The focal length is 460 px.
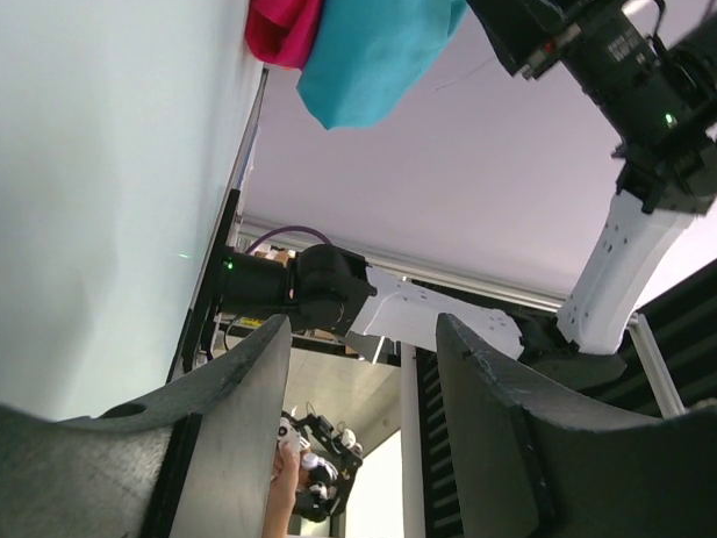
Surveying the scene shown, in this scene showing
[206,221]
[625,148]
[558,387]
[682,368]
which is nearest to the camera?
[558,387]

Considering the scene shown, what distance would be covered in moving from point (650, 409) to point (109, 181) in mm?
2713

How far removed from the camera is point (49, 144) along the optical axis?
0.282 ft

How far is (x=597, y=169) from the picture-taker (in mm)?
730

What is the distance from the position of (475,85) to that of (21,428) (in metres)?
0.666

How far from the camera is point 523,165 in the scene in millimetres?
727

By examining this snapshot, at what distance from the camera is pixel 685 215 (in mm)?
405

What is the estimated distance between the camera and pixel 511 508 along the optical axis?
0.075 metres

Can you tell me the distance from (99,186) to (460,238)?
0.800 meters

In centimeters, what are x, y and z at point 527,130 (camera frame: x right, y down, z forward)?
(25.3, -20.8, 67.3)

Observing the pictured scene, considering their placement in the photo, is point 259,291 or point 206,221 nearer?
point 206,221

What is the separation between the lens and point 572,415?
0.067 m

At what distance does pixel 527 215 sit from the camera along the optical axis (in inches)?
32.16

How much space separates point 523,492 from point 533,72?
1.369ft

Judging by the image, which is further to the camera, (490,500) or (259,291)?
(259,291)

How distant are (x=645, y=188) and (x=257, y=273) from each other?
0.376 metres

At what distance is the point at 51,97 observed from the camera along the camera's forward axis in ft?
0.271

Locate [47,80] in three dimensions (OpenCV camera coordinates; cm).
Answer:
(-5.5, -3.3, 8.0)

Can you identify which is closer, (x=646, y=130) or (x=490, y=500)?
(x=490, y=500)

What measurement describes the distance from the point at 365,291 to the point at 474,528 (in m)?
0.336

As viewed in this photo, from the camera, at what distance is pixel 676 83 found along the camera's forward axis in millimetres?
369

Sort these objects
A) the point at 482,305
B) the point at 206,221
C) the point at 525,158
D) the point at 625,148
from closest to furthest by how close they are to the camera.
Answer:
the point at 206,221, the point at 625,148, the point at 525,158, the point at 482,305

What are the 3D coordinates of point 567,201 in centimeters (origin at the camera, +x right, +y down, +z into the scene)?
(36.9, -11.9, 78.9)
